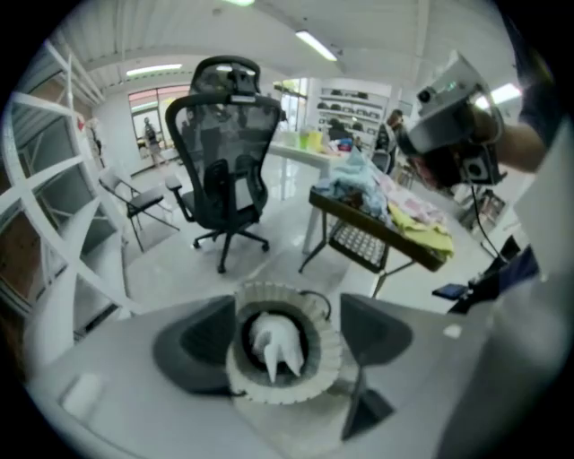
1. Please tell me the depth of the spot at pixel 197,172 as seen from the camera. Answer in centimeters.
49.2cm
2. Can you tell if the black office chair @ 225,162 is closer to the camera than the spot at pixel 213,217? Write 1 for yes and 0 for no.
1
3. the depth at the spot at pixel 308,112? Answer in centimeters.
326.8cm
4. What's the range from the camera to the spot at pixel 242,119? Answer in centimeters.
44.3cm
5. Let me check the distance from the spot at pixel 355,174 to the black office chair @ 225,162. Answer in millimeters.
568mm
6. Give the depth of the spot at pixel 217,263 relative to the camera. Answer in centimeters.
95.1cm
